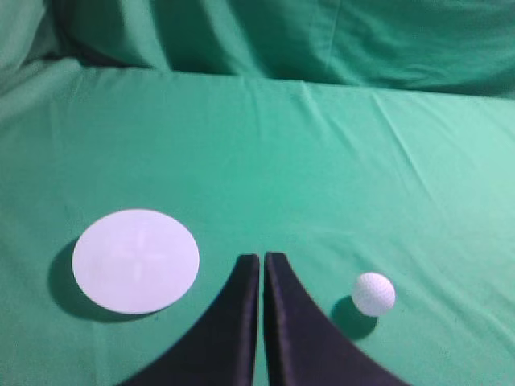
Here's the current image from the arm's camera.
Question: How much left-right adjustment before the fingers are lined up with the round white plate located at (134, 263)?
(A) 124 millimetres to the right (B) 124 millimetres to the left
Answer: (B) 124 millimetres to the left

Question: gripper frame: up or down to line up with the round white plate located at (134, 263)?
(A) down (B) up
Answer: (A) down

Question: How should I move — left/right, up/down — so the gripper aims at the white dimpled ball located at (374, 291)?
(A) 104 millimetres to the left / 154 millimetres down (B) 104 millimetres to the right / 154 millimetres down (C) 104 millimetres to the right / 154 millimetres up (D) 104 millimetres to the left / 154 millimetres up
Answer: (B) 104 millimetres to the right / 154 millimetres down

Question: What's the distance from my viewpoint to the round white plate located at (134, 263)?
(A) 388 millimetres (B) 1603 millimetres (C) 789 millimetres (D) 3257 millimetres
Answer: (A) 388 millimetres

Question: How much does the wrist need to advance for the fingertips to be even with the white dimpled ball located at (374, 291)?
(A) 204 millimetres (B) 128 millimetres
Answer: (A) 204 millimetres

